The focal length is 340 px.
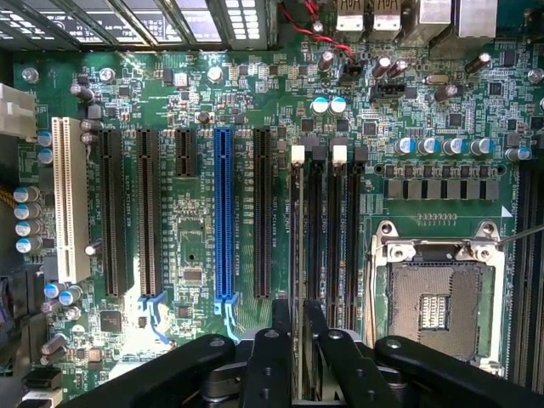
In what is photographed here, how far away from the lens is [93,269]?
0.615ft

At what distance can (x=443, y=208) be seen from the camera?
0.181m

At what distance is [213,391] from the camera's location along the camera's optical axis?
0.308ft

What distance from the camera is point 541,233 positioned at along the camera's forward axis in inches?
7.06

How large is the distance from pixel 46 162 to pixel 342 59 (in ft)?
0.544

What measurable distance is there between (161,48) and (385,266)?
0.168m

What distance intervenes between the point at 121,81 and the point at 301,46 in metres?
0.098

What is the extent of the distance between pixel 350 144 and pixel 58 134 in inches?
5.94

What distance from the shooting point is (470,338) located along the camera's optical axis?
18.6cm

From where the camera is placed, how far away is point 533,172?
0.577ft

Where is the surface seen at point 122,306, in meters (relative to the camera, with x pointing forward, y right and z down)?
(0.189, -0.085, 0.056)

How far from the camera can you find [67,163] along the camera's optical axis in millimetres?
169

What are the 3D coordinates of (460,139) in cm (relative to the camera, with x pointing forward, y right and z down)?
(17.0, 9.7, -3.5)

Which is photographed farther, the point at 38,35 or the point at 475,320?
the point at 475,320

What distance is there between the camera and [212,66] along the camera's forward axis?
0.585 feet

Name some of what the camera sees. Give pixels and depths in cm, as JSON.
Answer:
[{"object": "motherboard", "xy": [195, 238], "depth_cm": 18.6}]
